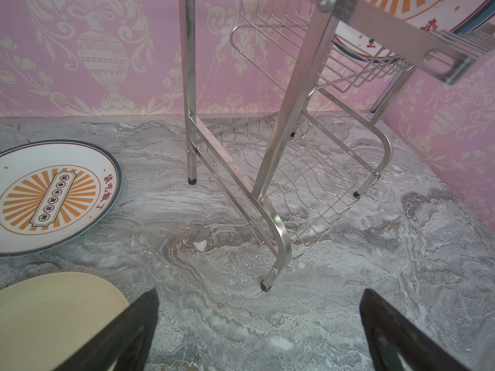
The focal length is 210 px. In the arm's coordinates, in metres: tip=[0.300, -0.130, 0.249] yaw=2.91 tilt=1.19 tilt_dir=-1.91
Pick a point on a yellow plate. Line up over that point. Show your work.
Yellow plate: at (27, 327)
Going straight down, the gripper lands at: (213, 348)
Offset right in the image ≈ -0.216 m
Offset up in the image ≈ 0.014 m
Image right, in the arm's axes = (cos(yaw), sin(yaw)) = (cos(2.91), sin(2.91)) = (-0.973, 0.230)
Image up, in the arm's axes = (-sin(yaw), cos(yaw)) = (-0.230, -0.973)
Move = offset right * image right + offset up * image up = -0.216 * (-0.973, 0.230) + 0.014 * (-0.230, -0.973) = (0.207, -0.063) m
Target = tip + move = (0.300, -0.130) + (0.207, -0.063) = (0.507, -0.193) m
Distance to move = sqrt(0.207^2 + (-0.063)^2) = 0.216 m
Lined up to begin with (within 0.02 m)? 0.216 >= 0.02, so no
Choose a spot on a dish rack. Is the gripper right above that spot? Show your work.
Dish rack: at (289, 172)
Going straight down, the gripper lands at: (213, 348)
Offset right in the image ≈ 0.136 m
Offset up in the image ≈ 0.321 m
Image right, in the arm's axes = (cos(yaw), sin(yaw)) = (cos(2.91), sin(2.91)) = (-0.973, 0.230)
Image up, in the arm's axes = (-sin(yaw), cos(yaw)) = (-0.230, -0.973)
Move = offset right * image right + offset up * image up = 0.136 * (-0.973, 0.230) + 0.321 * (-0.230, -0.973) = (-0.206, -0.281) m
Target = tip + move = (0.300, -0.130) + (-0.206, -0.281) = (0.094, -0.411) m
Distance to move = sqrt((-0.206)^2 + (-0.281)^2) = 0.348 m
Lined up (within 0.02 m)? 0.348 >= 0.02, so no
